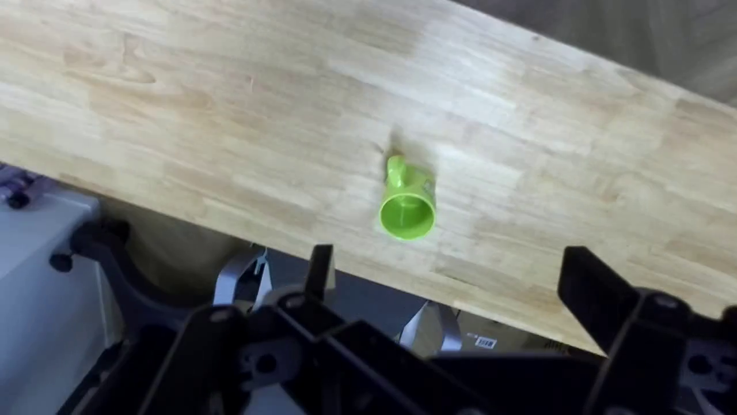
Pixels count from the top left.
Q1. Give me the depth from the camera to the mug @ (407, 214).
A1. The range from the camera to the mug @ (407, 214) is 701 mm.

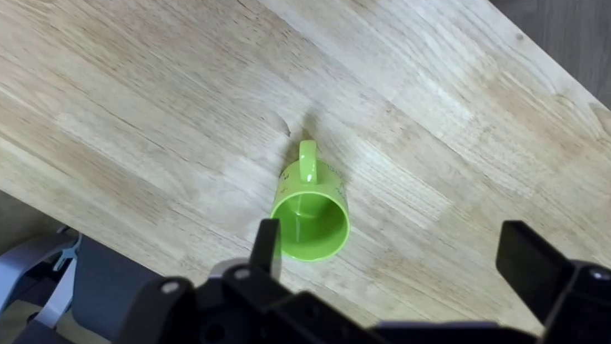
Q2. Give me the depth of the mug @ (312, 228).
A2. The range from the camera to the mug @ (312, 228) is 495 mm.

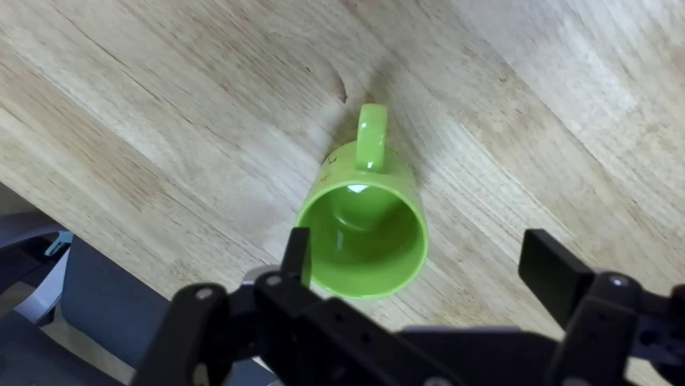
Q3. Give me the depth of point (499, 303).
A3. The range from the camera to point (499, 303) is 367 mm.

